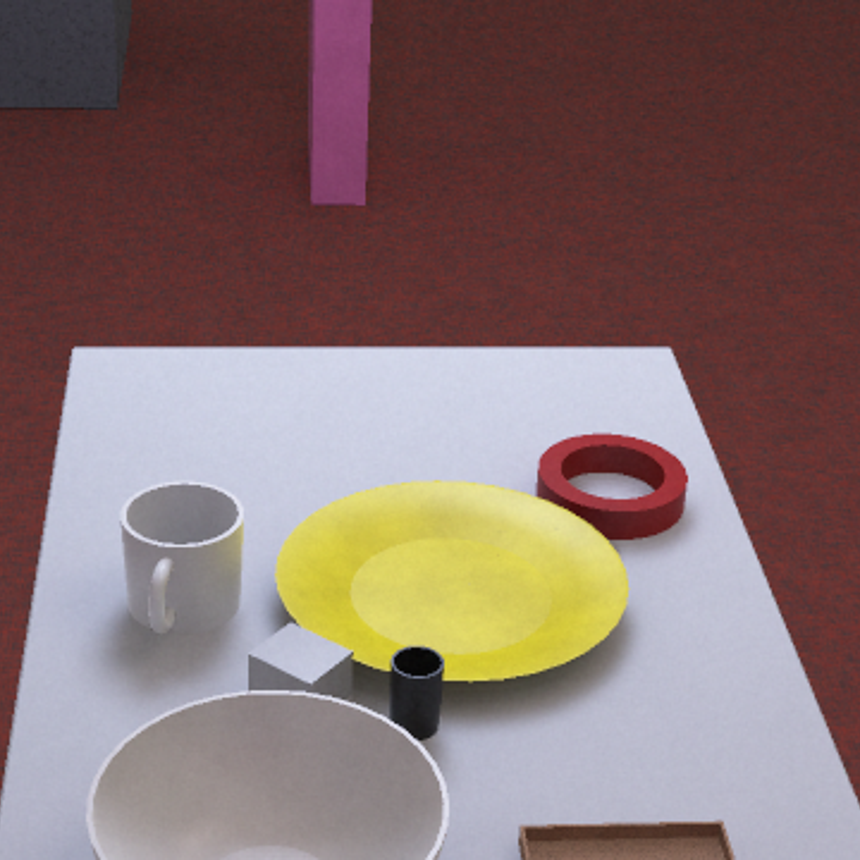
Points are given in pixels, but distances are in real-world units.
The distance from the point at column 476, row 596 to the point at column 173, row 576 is 20.7 cm.
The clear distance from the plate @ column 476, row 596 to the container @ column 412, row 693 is 0.5 cm.
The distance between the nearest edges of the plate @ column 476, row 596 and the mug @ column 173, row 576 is 2.2 cm.
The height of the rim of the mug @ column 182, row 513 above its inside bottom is 6.7 cm.
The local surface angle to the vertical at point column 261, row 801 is 52 degrees.
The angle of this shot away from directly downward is 60 degrees.
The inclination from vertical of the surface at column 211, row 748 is 26 degrees.
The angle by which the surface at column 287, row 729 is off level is 70 degrees.
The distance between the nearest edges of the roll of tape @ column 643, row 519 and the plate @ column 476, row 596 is 0.7 cm.
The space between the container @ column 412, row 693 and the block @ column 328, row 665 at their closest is 3.2 cm.
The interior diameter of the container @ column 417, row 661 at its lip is 2.9 cm.
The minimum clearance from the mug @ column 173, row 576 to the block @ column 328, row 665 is 6.0 cm.
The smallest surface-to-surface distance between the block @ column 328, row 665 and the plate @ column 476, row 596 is 0.7 cm.
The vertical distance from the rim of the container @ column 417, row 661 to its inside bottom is 4.6 cm.
